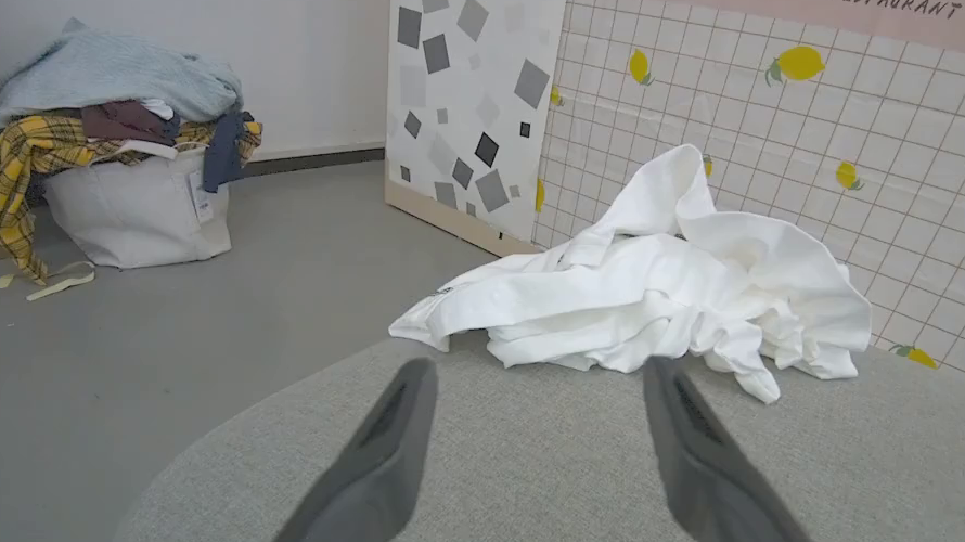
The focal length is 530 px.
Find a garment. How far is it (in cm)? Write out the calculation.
Location: (735, 295)
Endpoints: (624, 372), (654, 159)
Size in pixels = sqrt((654 - 624)^2 + (372 - 159)^2) = 215 px
Physical size: about 14.9 cm
Distance from the camera = focal length * physical size / size in pixels = 530 * 14.9 / 215 = 36.7 cm
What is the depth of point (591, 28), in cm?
102.6
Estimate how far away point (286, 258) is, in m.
1.293
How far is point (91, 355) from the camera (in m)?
0.917
